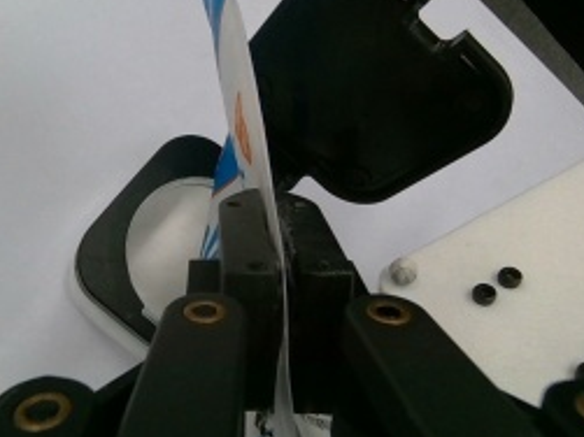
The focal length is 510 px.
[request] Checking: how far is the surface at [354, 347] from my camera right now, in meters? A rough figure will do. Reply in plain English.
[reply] The camera sees the surface at [354, 347] at a depth of 0.07 meters.
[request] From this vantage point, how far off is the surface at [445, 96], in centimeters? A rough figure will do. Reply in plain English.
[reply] The camera is separated from the surface at [445, 96] by 16 centimeters.
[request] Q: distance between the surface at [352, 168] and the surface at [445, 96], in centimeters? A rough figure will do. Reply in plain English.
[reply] The direct distance between the surface at [352, 168] and the surface at [445, 96] works out to 4 centimeters.
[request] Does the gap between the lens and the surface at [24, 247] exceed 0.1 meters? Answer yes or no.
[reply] Yes.
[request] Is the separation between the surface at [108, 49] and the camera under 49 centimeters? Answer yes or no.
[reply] Yes.
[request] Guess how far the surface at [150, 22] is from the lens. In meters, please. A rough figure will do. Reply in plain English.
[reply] From the viewpoint of this photo, the surface at [150, 22] is 0.28 meters away.
